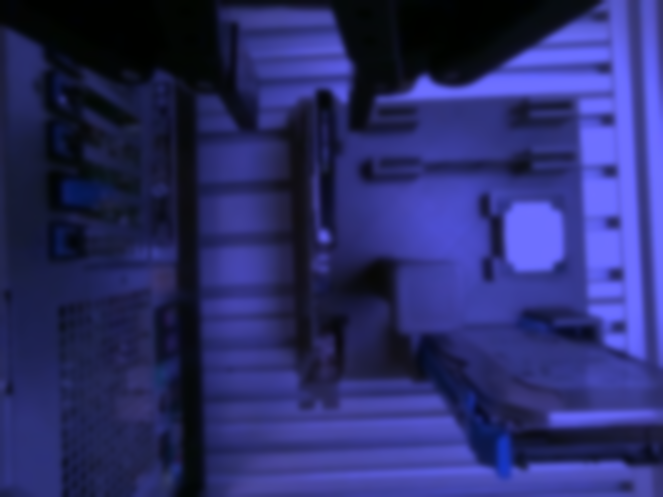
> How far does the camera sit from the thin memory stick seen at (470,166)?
around 12.0 inches
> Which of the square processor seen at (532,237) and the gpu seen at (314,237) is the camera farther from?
the square processor
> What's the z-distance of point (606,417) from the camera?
around 6.1 inches
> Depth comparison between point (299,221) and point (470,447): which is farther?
point (299,221)
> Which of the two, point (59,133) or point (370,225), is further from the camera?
point (370,225)
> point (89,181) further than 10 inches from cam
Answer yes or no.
no
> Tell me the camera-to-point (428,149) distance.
around 12.0 inches
